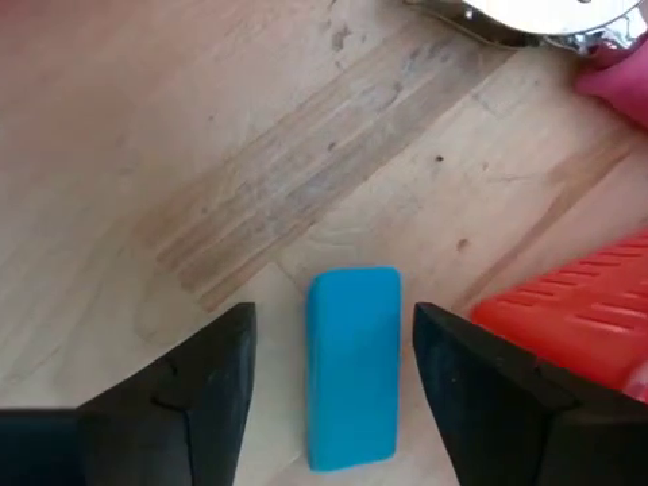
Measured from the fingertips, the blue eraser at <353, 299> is 11 mm away.
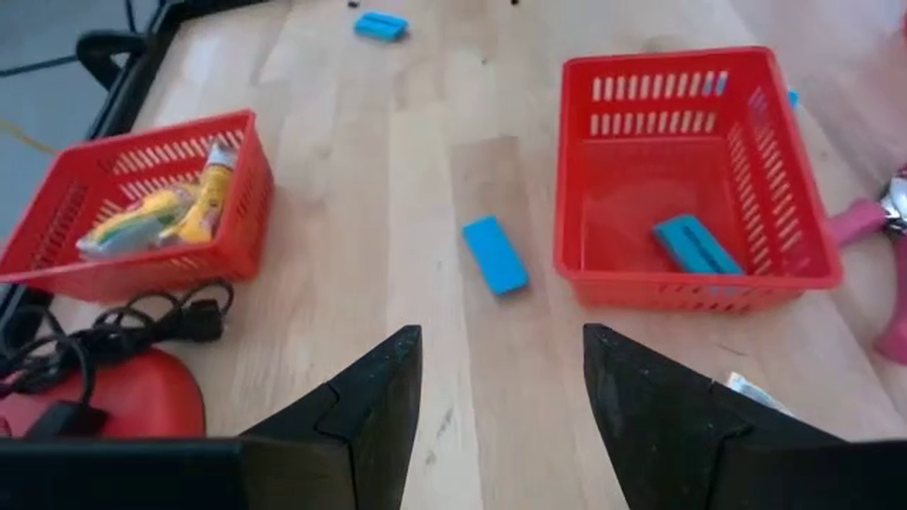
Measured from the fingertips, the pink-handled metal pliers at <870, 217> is 238 mm away.
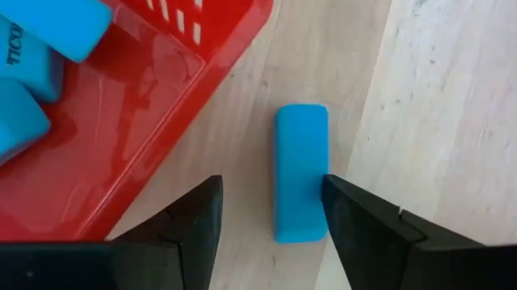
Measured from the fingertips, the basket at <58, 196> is 86 mm away.
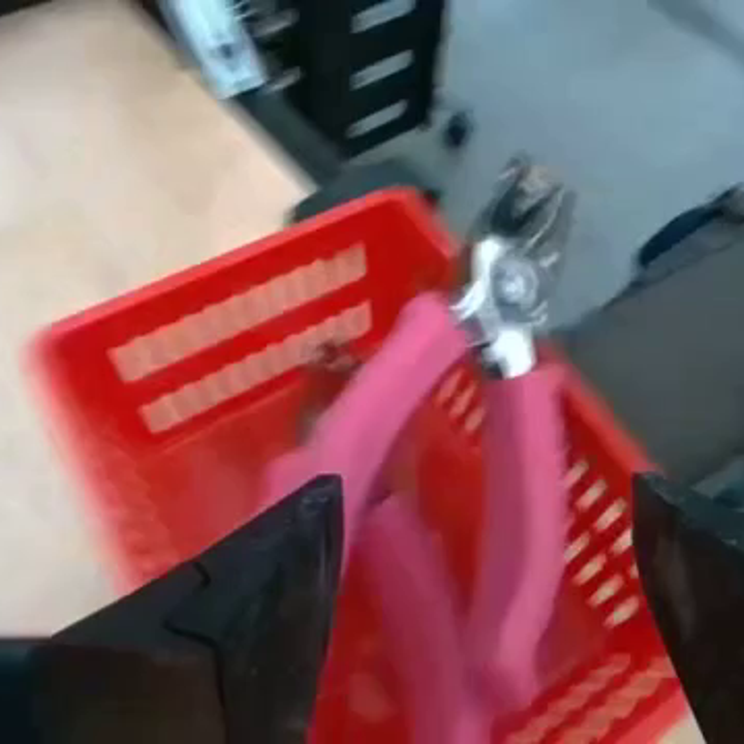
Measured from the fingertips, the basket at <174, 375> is 101 mm away.
